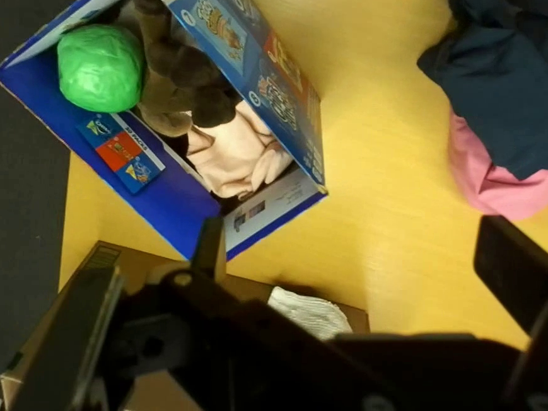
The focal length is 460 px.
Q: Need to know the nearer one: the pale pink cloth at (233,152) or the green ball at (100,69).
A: The green ball
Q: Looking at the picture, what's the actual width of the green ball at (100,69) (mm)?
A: 68mm
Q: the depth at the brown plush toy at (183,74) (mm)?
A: 347mm
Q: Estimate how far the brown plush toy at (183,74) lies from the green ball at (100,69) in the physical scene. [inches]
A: 3.2in
